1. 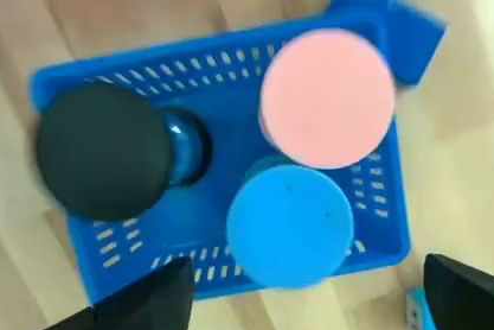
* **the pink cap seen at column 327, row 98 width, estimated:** 4 centimetres
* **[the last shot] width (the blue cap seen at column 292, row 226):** 4 centimetres
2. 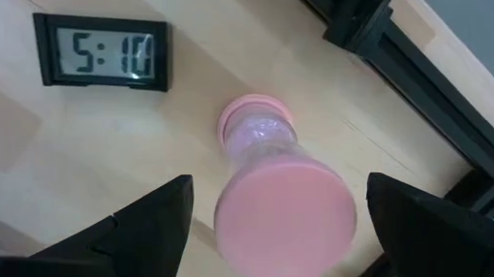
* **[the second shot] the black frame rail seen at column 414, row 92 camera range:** 18 centimetres
